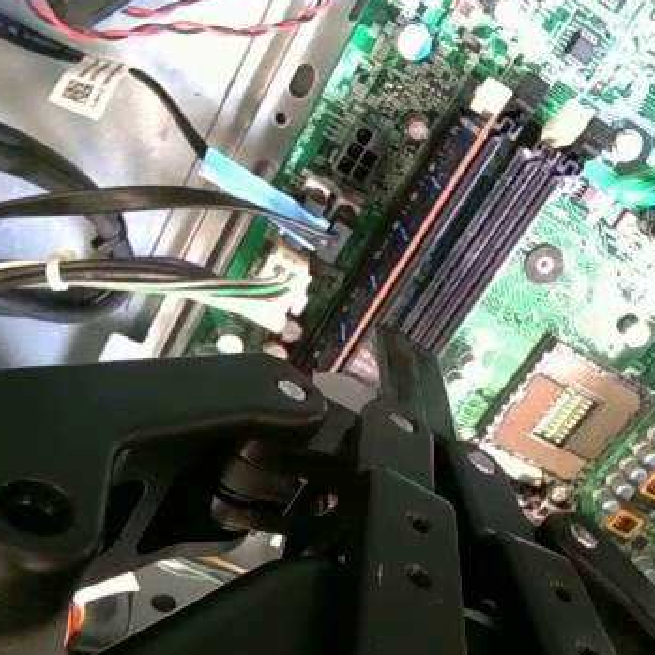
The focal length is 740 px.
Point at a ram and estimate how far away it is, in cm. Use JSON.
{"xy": [415, 228], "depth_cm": 18.4}
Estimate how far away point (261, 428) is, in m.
0.104
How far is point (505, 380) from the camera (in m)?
0.240
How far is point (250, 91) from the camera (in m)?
0.205
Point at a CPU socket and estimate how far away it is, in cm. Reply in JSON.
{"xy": [565, 417], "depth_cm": 24.7}
